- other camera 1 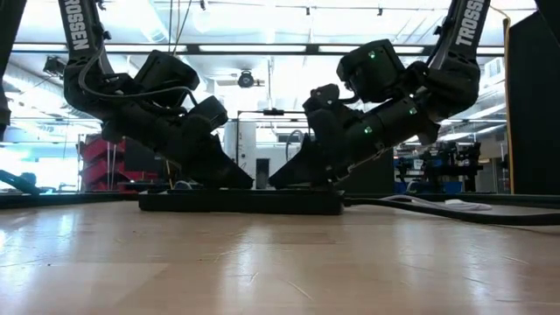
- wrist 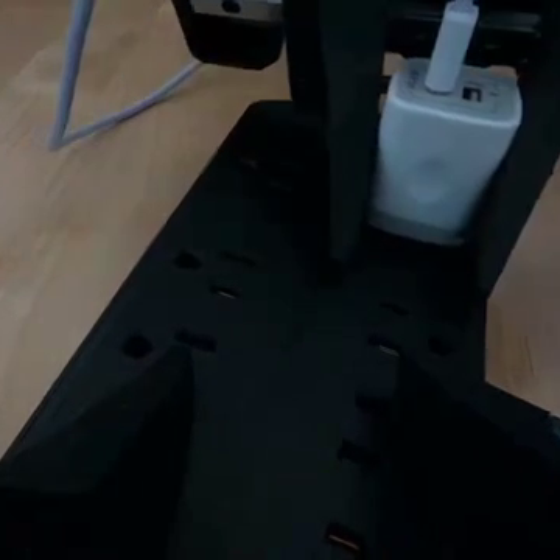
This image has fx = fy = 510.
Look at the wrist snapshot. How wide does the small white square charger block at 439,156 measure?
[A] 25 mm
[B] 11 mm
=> A
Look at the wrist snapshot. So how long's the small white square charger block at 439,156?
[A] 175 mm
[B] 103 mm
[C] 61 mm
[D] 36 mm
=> D
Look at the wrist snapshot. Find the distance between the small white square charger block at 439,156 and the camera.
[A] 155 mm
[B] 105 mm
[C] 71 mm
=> B
